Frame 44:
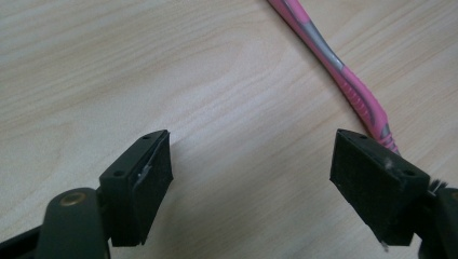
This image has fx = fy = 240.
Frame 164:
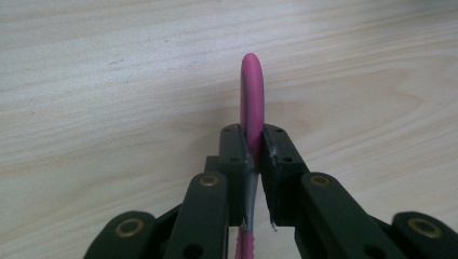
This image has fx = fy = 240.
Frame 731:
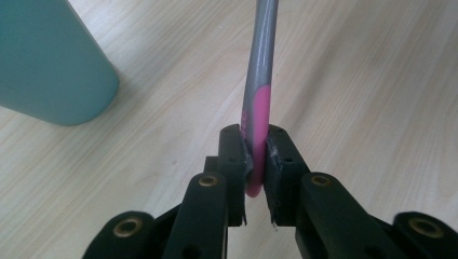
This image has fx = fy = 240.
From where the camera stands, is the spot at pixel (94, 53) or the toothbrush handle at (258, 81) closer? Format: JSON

{"estimate": "toothbrush handle at (258, 81)"}

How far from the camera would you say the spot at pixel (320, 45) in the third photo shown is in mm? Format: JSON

{"estimate_mm": 202}

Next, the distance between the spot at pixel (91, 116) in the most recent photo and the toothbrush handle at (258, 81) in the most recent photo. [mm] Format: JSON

{"estimate_mm": 162}

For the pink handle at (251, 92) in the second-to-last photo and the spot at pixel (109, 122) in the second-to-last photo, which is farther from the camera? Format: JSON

{"estimate": "spot at pixel (109, 122) in the second-to-last photo"}

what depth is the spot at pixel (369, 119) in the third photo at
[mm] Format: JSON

{"estimate_mm": 175}

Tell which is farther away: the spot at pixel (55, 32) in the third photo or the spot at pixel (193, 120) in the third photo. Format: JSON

{"estimate": "spot at pixel (193, 120) in the third photo"}

